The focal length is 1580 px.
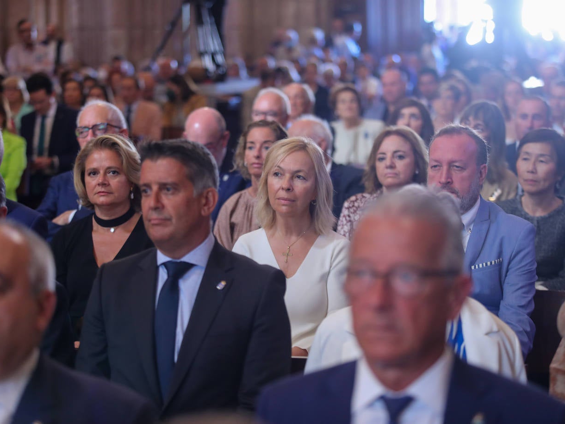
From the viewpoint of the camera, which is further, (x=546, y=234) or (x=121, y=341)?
(x=546, y=234)

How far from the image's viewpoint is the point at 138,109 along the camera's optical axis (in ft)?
60.8

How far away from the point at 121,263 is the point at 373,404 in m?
2.22

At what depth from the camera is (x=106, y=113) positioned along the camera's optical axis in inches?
416

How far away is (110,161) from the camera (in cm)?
791

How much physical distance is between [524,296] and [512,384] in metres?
3.30

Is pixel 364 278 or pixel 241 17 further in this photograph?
pixel 241 17

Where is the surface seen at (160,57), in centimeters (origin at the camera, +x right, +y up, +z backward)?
(-213, 270, -2752)

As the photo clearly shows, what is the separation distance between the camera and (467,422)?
338 centimetres

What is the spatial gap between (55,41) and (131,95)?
9.03 m

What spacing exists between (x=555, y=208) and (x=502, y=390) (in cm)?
558

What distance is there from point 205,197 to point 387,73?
11778 mm

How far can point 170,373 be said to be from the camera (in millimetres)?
5164

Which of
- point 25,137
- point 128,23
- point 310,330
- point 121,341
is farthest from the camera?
point 128,23

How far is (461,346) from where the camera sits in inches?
206

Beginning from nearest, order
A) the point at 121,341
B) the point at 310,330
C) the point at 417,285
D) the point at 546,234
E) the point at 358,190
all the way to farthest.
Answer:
the point at 417,285 → the point at 121,341 → the point at 310,330 → the point at 546,234 → the point at 358,190

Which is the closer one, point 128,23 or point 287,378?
point 287,378

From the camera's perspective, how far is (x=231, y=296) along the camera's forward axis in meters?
5.19

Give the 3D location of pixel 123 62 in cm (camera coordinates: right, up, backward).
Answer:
(-259, 245, -2575)

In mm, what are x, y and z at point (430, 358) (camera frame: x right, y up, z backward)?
(324, -321, -3457)

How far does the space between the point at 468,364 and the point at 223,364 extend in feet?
5.24

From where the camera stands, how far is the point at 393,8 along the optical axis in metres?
42.5

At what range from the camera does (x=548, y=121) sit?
1287 centimetres
